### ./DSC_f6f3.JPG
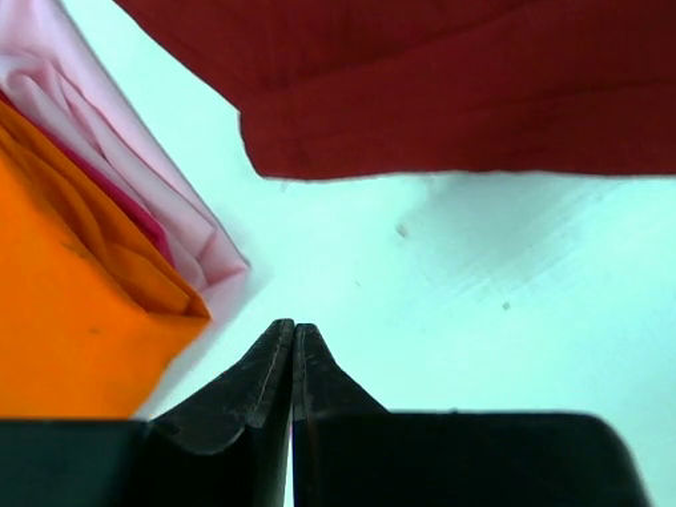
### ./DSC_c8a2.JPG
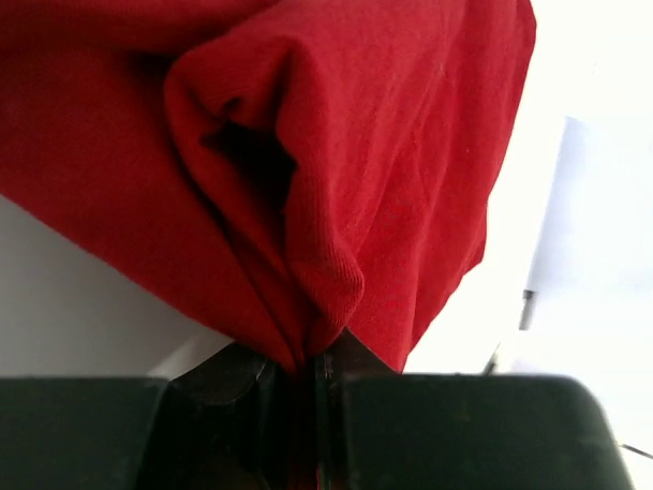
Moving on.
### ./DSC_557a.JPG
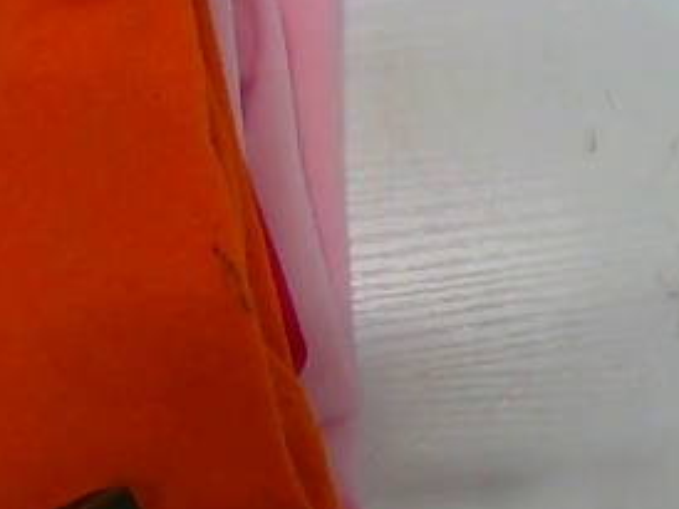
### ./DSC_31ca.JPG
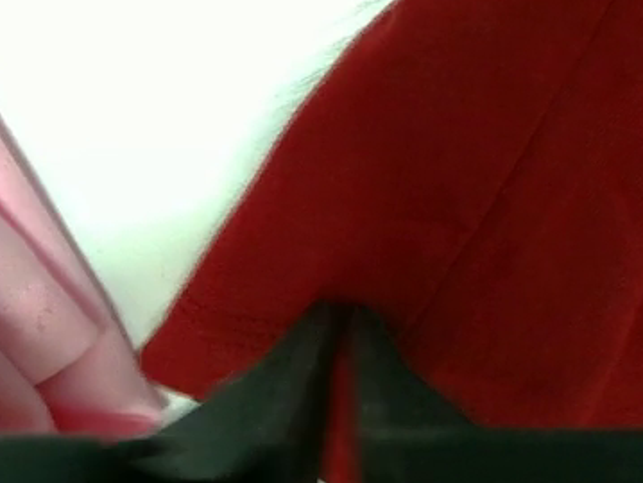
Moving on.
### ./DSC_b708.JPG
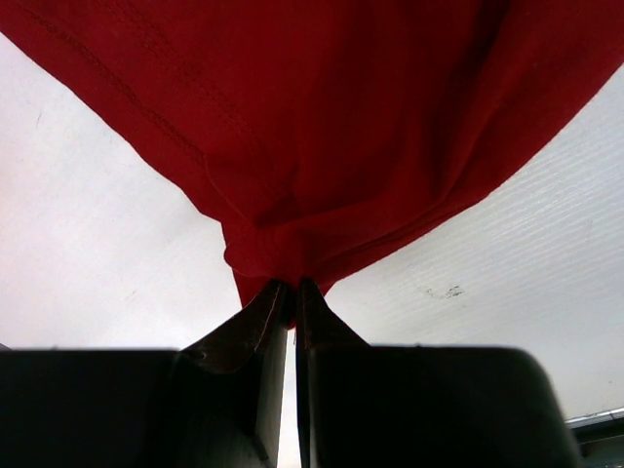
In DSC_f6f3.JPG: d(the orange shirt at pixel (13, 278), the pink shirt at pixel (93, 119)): 0.093 metres
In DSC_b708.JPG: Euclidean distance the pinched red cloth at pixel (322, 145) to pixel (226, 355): 0.093 metres
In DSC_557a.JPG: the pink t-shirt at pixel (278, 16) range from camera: 0.237 metres
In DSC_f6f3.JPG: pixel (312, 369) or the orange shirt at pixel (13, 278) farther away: the orange shirt at pixel (13, 278)
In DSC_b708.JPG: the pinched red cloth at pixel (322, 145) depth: 0.144 metres
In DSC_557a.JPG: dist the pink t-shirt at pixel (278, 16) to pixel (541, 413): 0.114 metres
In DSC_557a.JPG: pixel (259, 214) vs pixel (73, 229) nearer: pixel (73, 229)
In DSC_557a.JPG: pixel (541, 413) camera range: 0.240 metres
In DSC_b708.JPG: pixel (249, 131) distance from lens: 0.146 metres
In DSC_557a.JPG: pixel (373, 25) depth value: 0.251 metres
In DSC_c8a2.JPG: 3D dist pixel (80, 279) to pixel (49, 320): 0.012 metres
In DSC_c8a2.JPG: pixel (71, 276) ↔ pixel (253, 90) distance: 0.063 metres
